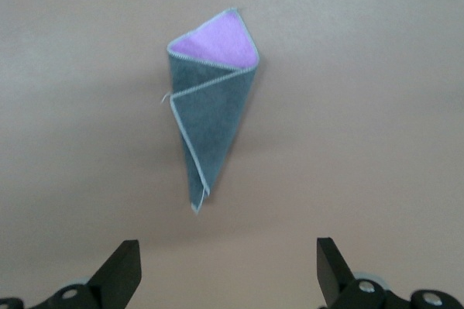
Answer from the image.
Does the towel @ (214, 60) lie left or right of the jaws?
Left
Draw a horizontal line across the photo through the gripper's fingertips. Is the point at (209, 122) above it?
Yes
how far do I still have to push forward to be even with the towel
28.8 centimetres
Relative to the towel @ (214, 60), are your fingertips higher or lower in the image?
Lower
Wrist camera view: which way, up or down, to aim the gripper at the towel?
Up
